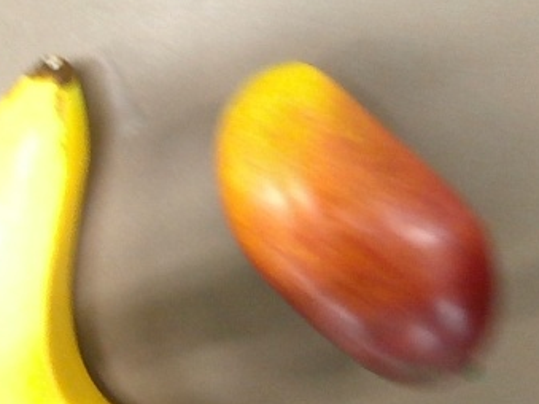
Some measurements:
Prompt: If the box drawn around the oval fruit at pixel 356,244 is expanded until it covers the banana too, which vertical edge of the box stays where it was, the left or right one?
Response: Right

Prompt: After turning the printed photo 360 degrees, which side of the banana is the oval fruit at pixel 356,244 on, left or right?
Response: Right

